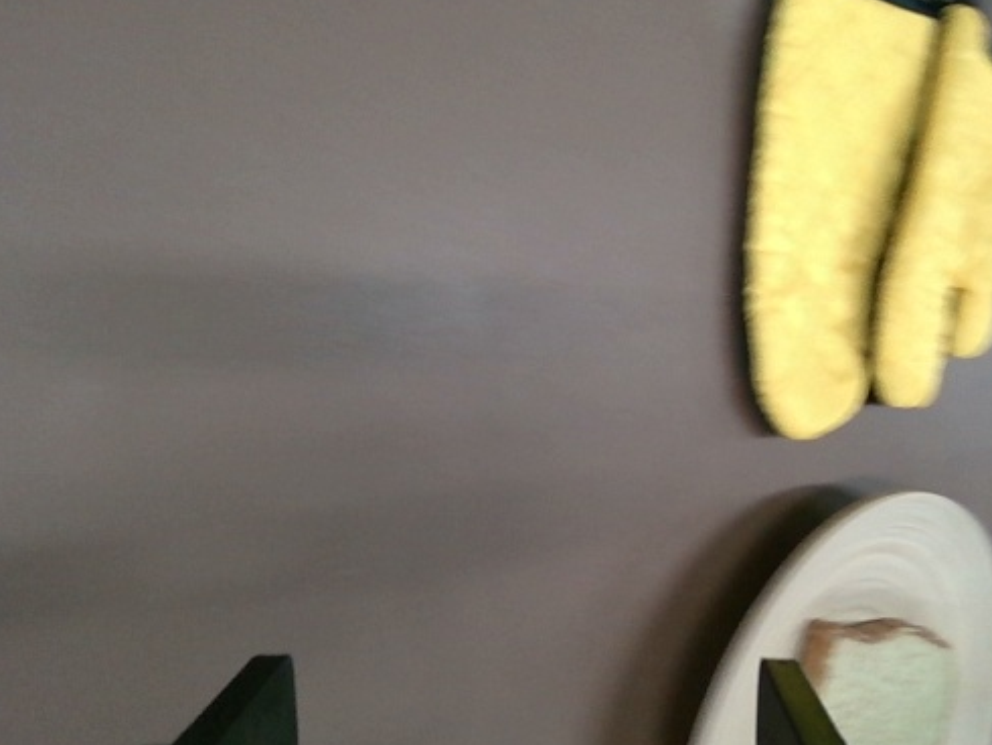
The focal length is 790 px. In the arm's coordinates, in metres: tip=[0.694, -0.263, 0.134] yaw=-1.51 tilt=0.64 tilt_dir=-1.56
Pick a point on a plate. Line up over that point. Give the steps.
Plate: at (899, 555)
Spot straight below the gripper: (310, 552)
Error right in the picture ≈ 0.329 m
Error up in the picture ≈ -0.061 m
Picture right, in the arm's axes = (cos(yaw), sin(yaw)) = (cos(-1.51), sin(-1.51)) = (0.061, -0.998)
Picture up, in the arm's axes = (-sin(yaw), cos(yaw)) = (0.998, 0.061)
Move = error right * picture right + error up * picture up = 0.329 * (0.061, -0.998) + (-0.061) * (0.998, 0.061) = (-0.041, -0.332) m
Target = tip + move = (0.694, -0.263) + (-0.041, -0.332) = (0.653, -0.595) m
Length of the move = sqrt((-0.041)^2 + (-0.332)^2) = 0.335 m
Lined up before moving (within 0.02 m)? 0.335 >= 0.02, so no
